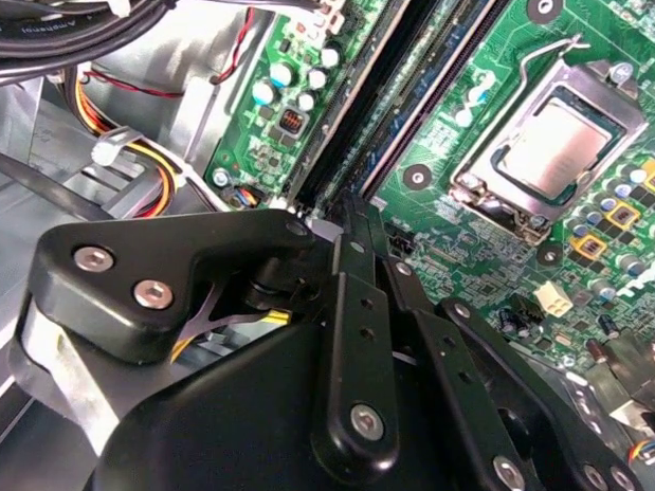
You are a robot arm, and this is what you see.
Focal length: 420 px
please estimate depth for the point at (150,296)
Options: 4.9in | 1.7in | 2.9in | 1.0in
2.9in
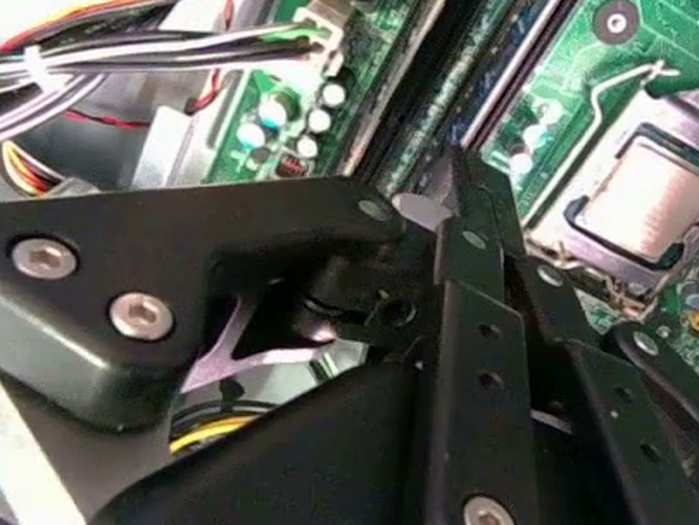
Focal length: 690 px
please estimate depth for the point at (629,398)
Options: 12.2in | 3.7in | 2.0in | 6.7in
3.7in
